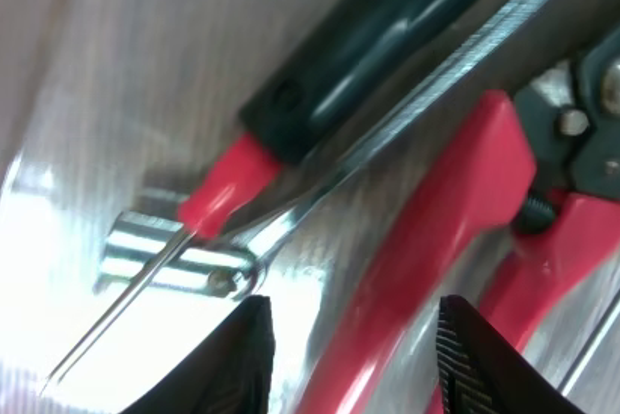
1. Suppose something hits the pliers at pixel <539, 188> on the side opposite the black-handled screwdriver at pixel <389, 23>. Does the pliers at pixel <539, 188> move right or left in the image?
left
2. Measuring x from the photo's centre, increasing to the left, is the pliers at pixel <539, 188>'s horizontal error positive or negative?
negative
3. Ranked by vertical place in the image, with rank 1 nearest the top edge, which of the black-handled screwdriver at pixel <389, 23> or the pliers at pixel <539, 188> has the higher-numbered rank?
the pliers
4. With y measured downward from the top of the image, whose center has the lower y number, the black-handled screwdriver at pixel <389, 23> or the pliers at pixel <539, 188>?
the black-handled screwdriver
